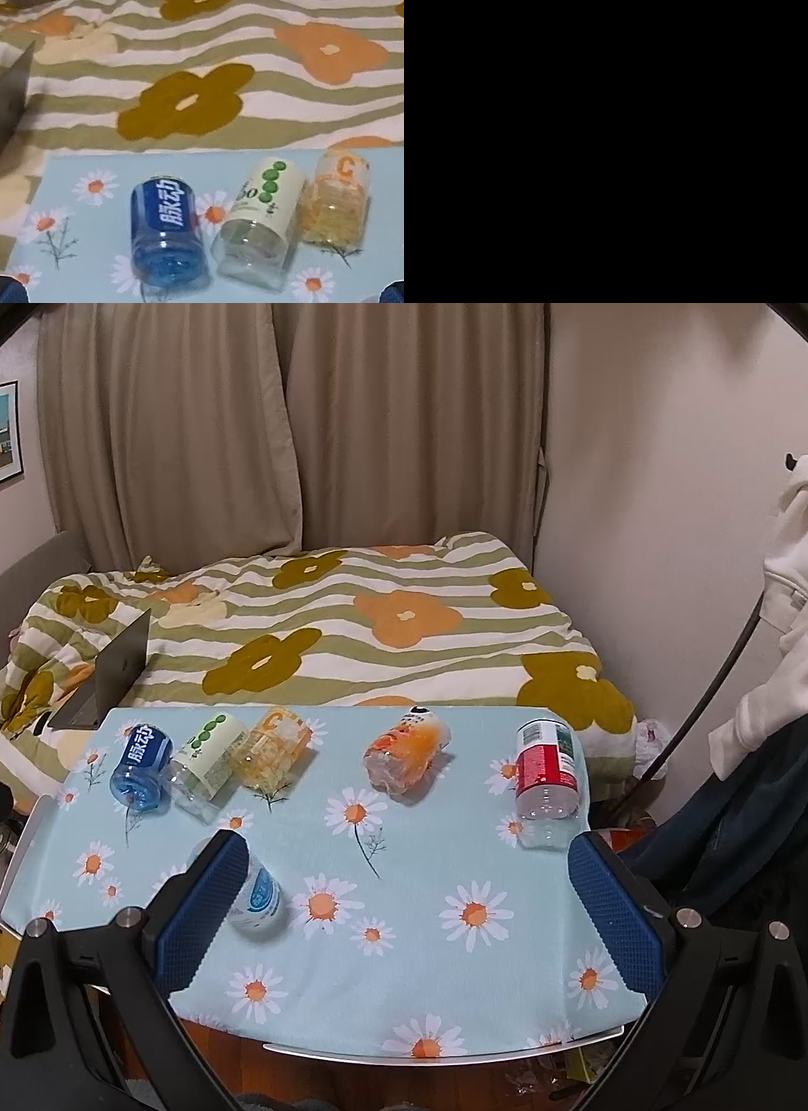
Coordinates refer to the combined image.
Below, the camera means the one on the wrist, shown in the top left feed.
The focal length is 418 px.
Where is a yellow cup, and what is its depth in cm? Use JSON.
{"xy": [337, 204], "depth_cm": 36.3}
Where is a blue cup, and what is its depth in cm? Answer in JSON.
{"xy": [166, 233], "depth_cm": 34.8}
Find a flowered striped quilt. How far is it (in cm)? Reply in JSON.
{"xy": [208, 74], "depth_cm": 93.8}
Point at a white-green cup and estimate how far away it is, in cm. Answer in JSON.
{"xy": [261, 219], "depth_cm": 34.9}
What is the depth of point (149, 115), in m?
0.875
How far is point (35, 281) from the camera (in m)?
0.385
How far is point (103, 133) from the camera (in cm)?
84.6
